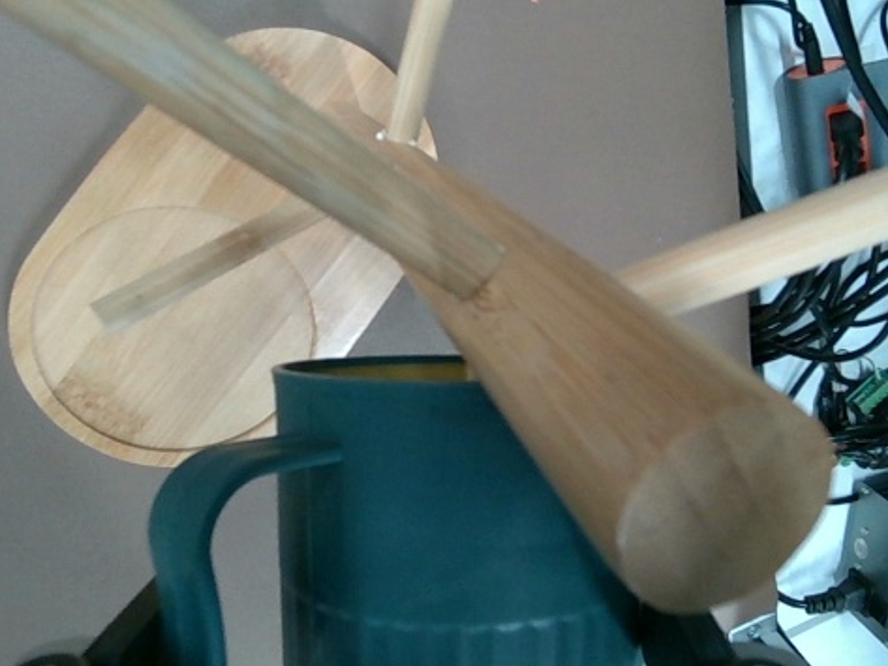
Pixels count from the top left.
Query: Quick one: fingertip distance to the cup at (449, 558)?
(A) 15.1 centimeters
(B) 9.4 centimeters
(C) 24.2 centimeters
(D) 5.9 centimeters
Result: D
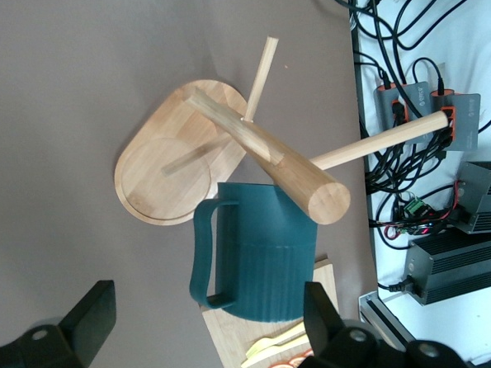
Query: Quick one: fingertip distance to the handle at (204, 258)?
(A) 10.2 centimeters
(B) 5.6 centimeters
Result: B
